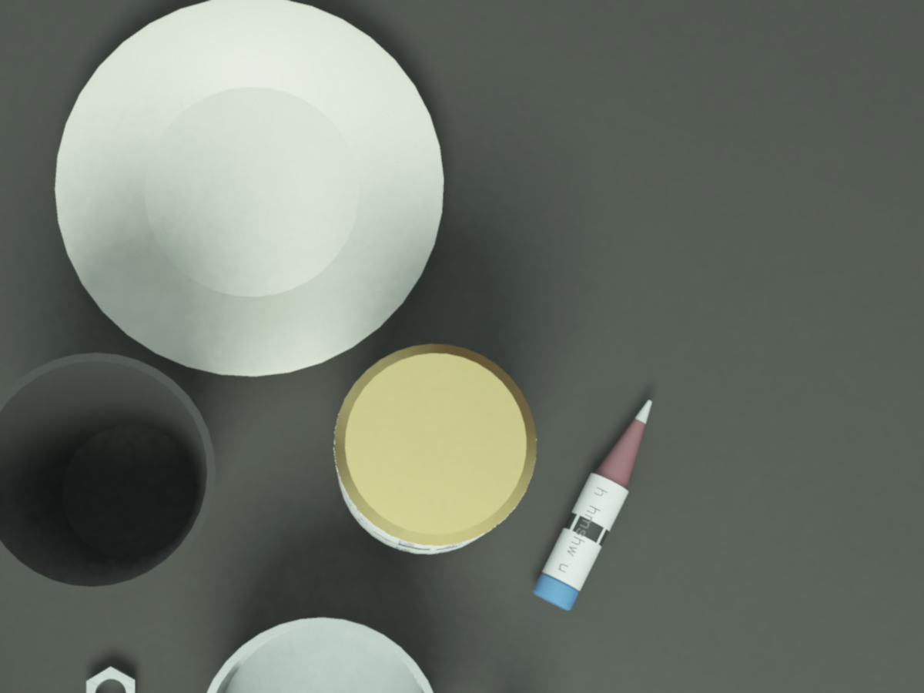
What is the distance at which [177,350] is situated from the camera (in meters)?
0.824

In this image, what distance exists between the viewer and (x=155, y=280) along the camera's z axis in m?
0.835

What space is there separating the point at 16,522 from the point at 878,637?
1.168 ft

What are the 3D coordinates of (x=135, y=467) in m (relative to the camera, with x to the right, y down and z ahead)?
(-0.135, 0.050, 0.830)

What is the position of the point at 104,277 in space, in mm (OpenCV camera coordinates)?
(-147, -28, 828)

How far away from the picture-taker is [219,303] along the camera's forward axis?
0.838m

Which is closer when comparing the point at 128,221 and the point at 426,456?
the point at 426,456

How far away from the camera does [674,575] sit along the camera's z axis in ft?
2.753

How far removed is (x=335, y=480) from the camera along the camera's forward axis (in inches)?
32.97

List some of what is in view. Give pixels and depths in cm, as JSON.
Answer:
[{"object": "plate", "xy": [249, 186], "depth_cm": 84.8}, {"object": "can", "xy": [433, 448], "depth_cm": 73.1}]

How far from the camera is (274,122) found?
852 millimetres

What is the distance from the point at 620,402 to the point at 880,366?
11.2 centimetres

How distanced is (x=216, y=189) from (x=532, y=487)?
182 mm

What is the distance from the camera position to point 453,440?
0.732m

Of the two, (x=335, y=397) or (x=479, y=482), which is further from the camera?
(x=335, y=397)

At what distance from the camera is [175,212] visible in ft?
2.771

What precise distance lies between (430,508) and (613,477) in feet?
0.406
